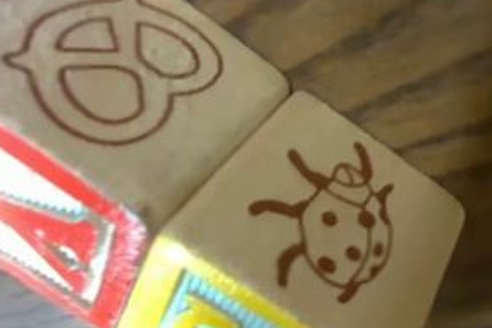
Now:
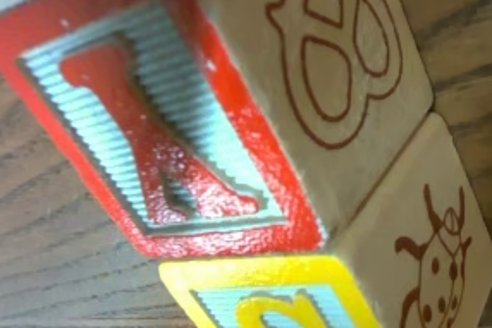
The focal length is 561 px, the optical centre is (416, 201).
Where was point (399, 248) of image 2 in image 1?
moved
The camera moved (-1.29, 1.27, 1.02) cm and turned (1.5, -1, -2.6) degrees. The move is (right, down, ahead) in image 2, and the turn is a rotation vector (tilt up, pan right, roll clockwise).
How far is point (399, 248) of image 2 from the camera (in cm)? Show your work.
Match in image 1: it moved, so can't triangulate
Depth ≈ 6.5 cm
